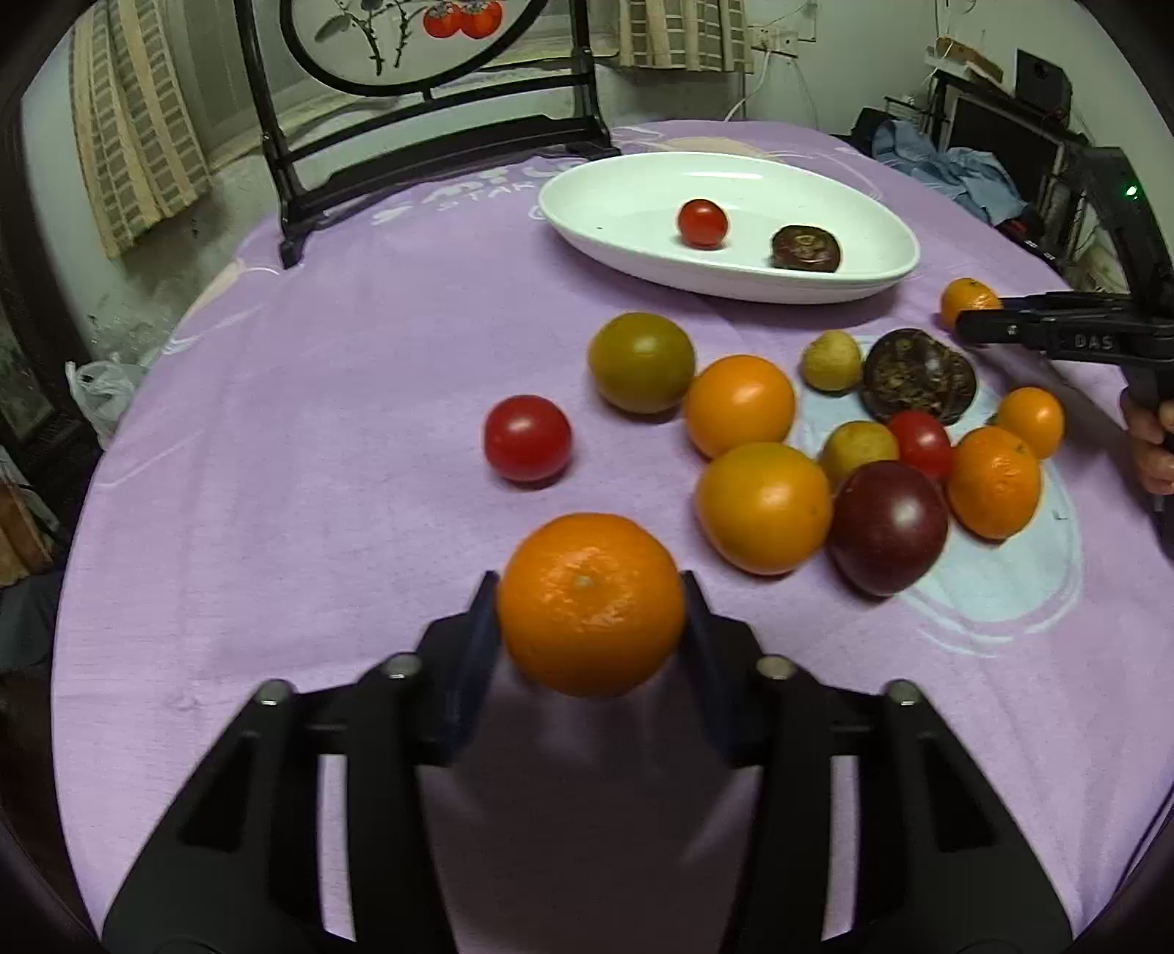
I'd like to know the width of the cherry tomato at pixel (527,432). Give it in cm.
2.8 centimeters
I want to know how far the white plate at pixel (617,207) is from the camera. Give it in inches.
11.4 inches
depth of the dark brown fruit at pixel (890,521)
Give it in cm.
9.7 centimeters
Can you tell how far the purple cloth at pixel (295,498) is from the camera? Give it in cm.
15.2 centimeters
